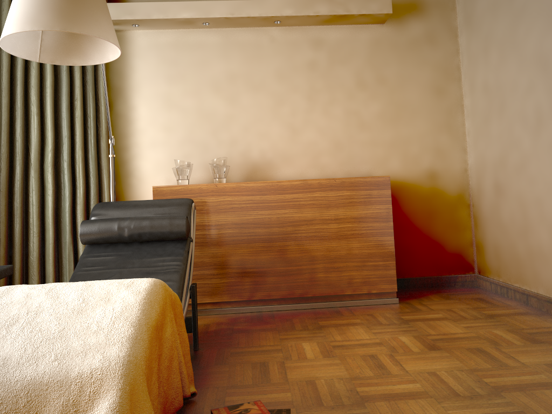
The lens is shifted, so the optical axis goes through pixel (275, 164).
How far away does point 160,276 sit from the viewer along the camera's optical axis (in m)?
2.34

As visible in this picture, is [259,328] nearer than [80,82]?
Yes

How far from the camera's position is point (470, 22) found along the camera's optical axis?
12.3 ft

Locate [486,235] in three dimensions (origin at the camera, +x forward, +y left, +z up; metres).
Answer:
(3.64, -1.61, -0.55)

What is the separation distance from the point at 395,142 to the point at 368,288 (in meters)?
1.22

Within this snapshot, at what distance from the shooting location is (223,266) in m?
3.28

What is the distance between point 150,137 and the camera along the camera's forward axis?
375 centimetres

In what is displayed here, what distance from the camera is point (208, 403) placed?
1.83 metres

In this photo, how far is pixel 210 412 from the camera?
175cm

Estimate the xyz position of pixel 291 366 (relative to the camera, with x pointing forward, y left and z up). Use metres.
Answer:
(2.18, -0.07, -0.93)

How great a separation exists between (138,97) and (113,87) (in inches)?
8.4

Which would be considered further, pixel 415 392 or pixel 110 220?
pixel 110 220

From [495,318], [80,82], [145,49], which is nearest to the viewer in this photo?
[495,318]

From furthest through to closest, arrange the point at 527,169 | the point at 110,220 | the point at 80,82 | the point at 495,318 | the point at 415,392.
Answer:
the point at 80,82, the point at 527,169, the point at 495,318, the point at 110,220, the point at 415,392

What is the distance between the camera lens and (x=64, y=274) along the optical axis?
10.6ft

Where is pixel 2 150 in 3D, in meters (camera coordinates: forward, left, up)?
(3.02, 1.73, 0.09)

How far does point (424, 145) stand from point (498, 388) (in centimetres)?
231

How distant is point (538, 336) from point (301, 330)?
1.25 m

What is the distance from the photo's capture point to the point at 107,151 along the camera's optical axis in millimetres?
3502

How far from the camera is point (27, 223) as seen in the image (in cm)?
315

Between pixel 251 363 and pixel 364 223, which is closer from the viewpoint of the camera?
pixel 251 363

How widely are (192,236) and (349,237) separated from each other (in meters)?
1.20

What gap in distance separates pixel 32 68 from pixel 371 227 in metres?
2.56
